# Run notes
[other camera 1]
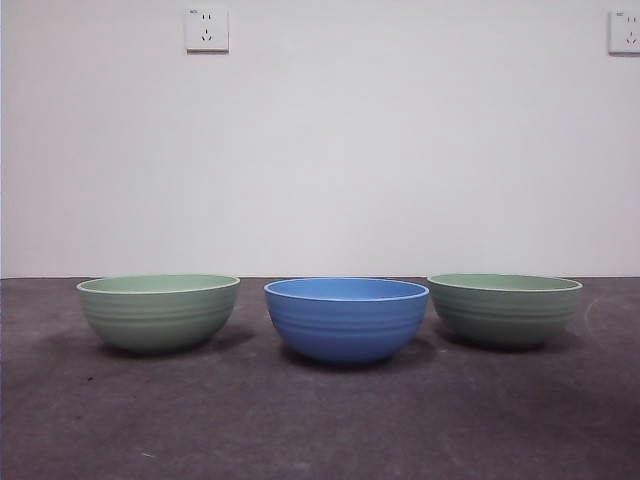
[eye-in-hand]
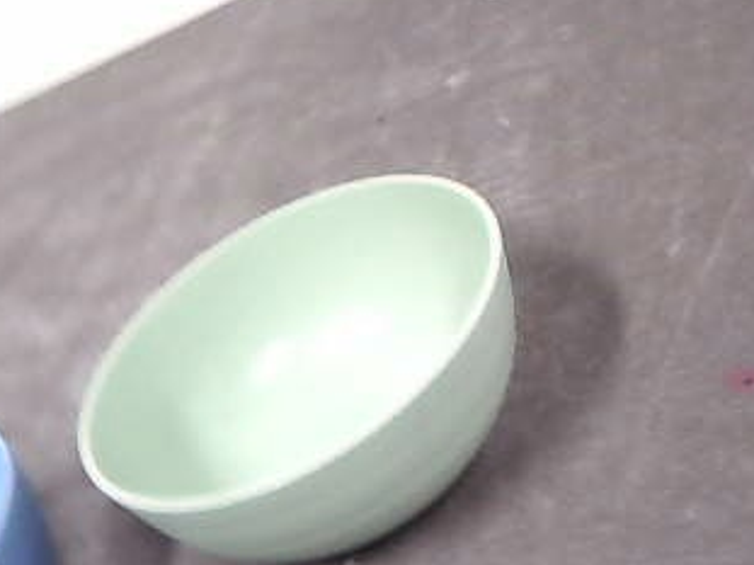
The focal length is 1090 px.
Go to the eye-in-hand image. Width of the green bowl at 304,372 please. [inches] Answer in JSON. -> {"estimate_in": 4.7}
